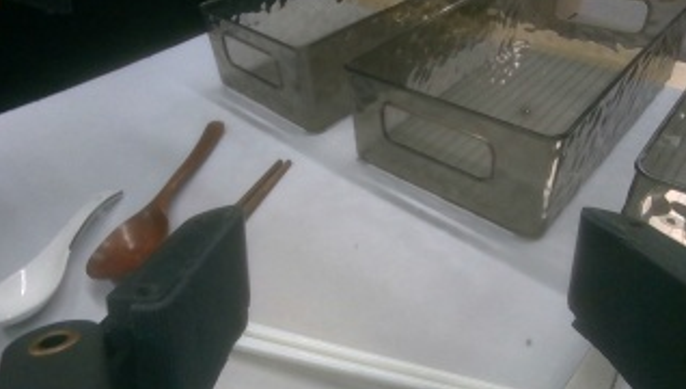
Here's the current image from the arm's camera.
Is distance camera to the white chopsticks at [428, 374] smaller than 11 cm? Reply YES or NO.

NO.

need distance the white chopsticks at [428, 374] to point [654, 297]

distance from the white chopsticks at [428, 374] to point [654, 297] is roughly 16.5 cm

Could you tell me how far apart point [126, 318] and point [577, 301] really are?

Measured in 3D, the distance from point [126, 318] to point [577, 301] is 8.4 cm.

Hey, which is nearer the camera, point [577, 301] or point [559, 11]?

Between point [577, 301] and point [559, 11], the lens is nearest to point [577, 301].

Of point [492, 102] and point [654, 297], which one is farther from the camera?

Depth comparison of point [654, 297] and point [492, 102]: the farther is point [492, 102].

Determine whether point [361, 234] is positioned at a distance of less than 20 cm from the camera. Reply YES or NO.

NO.

